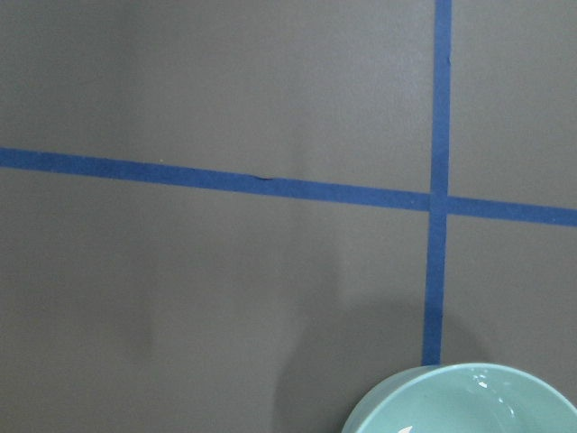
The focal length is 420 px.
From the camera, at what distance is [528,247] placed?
22.7cm

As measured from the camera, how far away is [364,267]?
219mm

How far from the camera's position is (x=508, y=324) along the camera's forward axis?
221 mm

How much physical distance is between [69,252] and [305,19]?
17.5 cm

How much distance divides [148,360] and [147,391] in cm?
1.5

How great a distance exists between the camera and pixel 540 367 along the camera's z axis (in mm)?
220

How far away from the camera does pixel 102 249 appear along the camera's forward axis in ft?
0.688

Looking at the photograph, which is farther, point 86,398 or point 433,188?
point 433,188

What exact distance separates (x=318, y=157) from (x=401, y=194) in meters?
0.049

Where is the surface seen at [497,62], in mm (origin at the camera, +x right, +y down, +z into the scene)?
(119, -89, 238)

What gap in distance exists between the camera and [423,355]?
8.51 inches

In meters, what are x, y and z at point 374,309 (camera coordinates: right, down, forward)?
(0.045, 0.047, 0.217)

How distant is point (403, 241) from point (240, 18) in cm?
15.0

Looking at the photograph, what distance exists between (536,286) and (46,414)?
0.844 feet

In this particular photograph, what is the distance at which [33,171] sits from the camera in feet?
0.693

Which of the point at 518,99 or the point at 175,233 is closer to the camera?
the point at 175,233

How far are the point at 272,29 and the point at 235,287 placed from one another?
0.141m

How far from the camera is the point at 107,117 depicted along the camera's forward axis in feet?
0.712

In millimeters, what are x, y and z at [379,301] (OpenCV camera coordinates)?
(47, 43, 217)

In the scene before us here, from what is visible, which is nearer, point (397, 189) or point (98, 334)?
point (98, 334)

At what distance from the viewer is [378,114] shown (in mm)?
229
